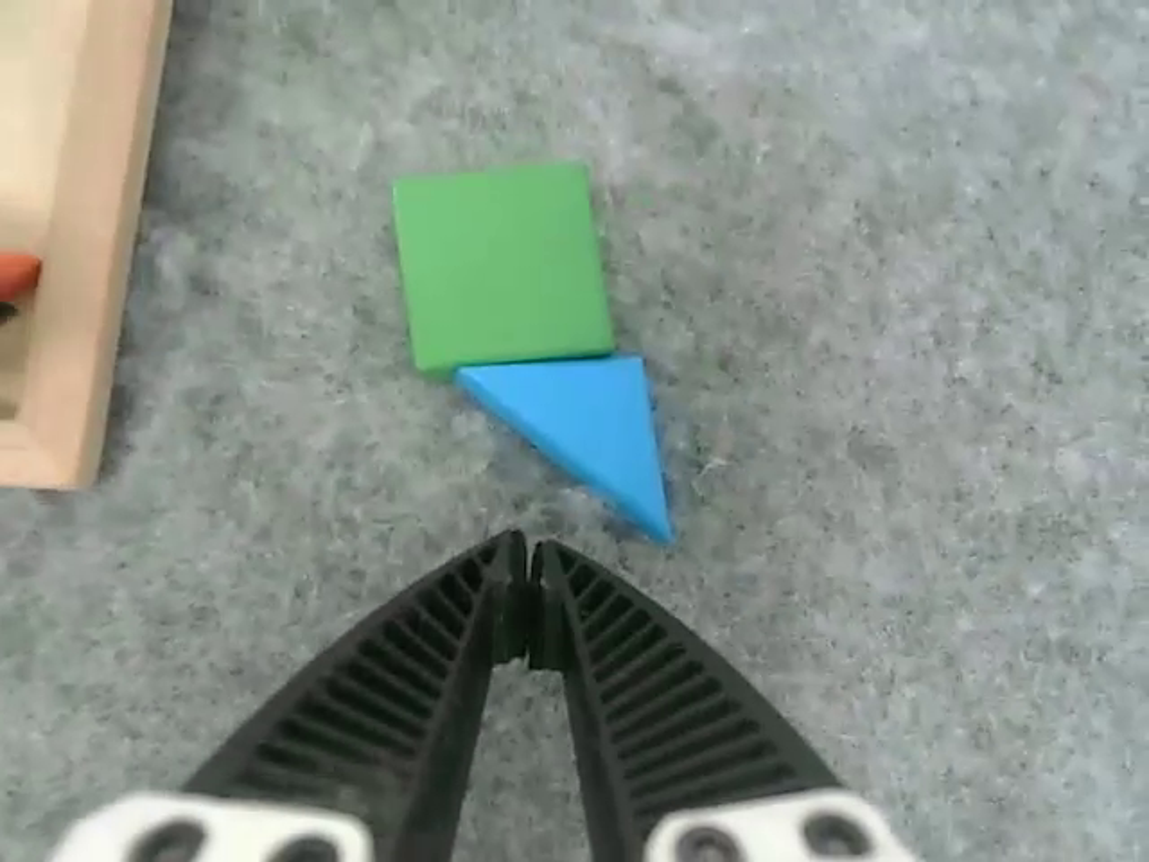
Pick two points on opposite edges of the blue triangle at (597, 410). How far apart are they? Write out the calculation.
True size ≈ 2.5 cm
Endpoints: (557, 464), (638, 358)
Size in the image = sqrt((638 - 557)^2 + (464 - 358)^2) = 133 px
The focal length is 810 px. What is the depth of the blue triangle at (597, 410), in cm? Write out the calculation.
Distance from the camera = focal length * true size / size in the image = 810 * 2.5 / 133 = 15.2 cm
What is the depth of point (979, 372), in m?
0.184
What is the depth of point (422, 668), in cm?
9.7
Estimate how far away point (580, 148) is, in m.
0.165
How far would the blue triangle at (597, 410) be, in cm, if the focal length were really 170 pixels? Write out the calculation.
Distance from the camera = focal length * true size / size in the image = 170 * 2.5 / 133 = 3.2 cm
